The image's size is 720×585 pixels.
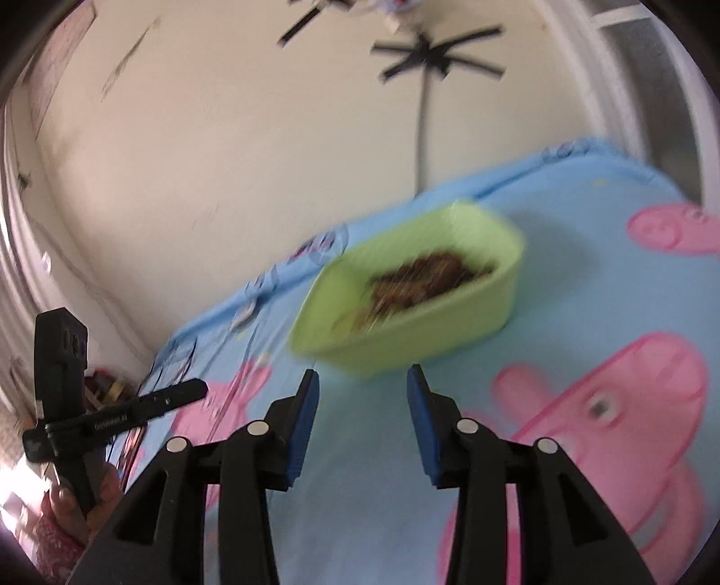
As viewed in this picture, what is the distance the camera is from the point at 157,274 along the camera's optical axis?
1.841 feet

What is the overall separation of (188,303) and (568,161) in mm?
830

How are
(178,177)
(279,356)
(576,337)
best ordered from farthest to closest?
(178,177) > (279,356) > (576,337)

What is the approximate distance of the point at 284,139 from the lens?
383 mm

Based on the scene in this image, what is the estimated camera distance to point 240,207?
456 millimetres

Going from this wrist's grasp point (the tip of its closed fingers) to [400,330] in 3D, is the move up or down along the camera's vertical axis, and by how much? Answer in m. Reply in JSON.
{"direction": "up", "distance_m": 0.023}

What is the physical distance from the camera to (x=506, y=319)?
0.548 feet

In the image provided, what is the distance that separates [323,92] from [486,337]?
0.417 m

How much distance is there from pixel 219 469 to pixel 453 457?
0.064 m

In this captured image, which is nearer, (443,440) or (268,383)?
(443,440)

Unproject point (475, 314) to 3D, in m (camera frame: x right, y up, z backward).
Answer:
(0.067, -0.004, -0.155)

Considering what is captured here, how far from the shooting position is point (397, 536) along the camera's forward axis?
99 millimetres

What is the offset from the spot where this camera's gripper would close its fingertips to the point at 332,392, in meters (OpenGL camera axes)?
(-0.025, -0.030, -0.082)

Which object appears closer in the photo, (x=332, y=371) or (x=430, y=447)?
(x=430, y=447)

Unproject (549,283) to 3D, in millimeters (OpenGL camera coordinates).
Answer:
(140, 19, -174)

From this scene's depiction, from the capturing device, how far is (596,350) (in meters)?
0.113

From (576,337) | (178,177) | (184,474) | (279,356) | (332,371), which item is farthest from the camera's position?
(178,177)

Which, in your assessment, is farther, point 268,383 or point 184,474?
point 268,383

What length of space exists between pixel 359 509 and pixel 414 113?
46.9 cm

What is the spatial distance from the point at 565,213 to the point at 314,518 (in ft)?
1.136

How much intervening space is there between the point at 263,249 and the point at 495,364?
46.6cm

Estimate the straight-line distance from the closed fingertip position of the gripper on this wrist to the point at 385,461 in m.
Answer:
0.053

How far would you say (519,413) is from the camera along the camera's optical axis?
0.119 meters

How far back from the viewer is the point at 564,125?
0.298 meters

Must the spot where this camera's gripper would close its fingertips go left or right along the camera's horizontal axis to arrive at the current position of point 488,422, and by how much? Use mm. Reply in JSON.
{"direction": "right", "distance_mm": 65}

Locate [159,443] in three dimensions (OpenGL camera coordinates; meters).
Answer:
(-0.297, -0.199, -0.288)

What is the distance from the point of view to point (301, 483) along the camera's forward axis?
152 mm
